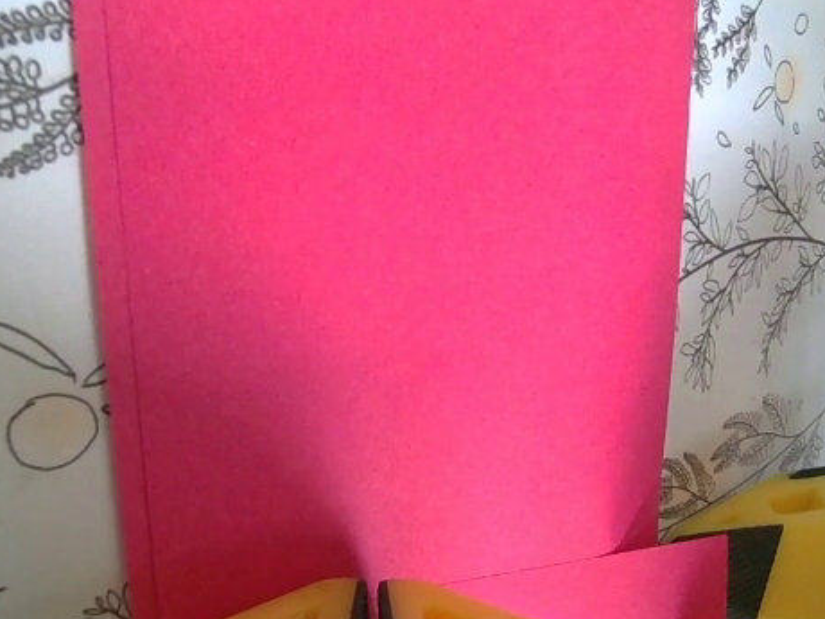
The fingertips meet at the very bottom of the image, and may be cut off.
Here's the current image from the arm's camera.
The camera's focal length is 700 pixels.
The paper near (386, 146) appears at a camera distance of 0.087 m.
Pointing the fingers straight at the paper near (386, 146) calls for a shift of 0.001 m right and 0.057 m up.
